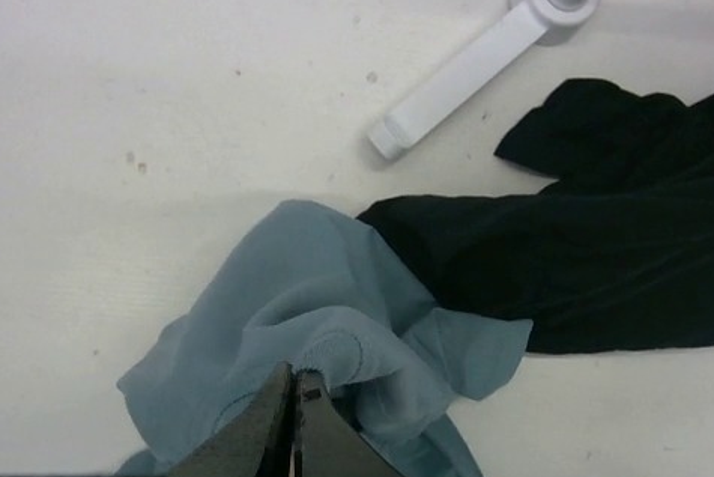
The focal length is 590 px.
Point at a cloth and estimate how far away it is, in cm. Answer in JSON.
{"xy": [547, 261], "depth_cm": 33.1}
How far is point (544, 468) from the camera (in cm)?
41.8
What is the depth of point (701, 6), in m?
0.467
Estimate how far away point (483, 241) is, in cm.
33.3
